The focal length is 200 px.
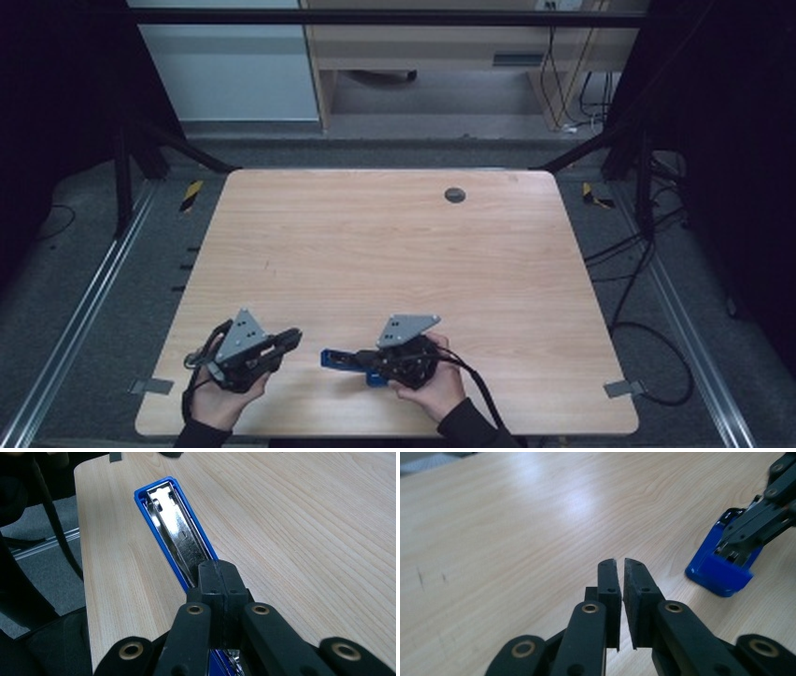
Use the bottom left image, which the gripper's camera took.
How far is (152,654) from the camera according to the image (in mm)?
54

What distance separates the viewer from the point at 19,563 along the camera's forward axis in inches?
43.99

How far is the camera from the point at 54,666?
0.231 m

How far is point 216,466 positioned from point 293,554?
181 millimetres

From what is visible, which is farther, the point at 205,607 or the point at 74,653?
the point at 74,653

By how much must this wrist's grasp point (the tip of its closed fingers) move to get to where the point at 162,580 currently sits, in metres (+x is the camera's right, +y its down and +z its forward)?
(-0.041, 0.009, 0.074)

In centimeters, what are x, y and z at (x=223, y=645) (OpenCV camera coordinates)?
(1.0, 3.2, 7.8)

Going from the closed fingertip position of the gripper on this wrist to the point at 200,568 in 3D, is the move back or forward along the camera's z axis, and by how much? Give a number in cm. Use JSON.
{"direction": "back", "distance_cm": 1.8}

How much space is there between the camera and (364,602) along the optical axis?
0.503ft

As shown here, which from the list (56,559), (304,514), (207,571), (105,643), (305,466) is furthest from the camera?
(56,559)

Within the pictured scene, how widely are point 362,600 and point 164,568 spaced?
0.165 metres

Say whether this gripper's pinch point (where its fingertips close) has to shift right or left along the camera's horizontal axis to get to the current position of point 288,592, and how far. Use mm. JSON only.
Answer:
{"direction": "right", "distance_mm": 65}

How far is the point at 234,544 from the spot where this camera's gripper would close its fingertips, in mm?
97

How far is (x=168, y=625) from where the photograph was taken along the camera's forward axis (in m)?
0.161

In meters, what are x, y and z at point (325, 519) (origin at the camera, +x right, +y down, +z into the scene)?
(0.132, -0.046, 0.208)

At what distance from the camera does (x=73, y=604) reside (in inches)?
36.59

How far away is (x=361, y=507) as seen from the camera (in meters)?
0.212

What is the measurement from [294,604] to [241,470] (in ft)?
0.660

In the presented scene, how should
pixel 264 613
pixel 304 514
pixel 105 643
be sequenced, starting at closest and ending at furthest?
pixel 264 613, pixel 105 643, pixel 304 514

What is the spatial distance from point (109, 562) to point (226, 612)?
0.543 feet

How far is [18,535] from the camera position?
1.268 m

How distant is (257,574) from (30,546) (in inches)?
56.38

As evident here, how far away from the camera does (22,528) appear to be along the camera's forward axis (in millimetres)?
1304

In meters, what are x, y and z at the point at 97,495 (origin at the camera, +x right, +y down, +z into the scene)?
(-0.140, -0.096, 0.283)

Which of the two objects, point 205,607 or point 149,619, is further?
point 149,619

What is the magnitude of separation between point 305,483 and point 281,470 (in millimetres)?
39

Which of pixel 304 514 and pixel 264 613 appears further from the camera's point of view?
pixel 304 514
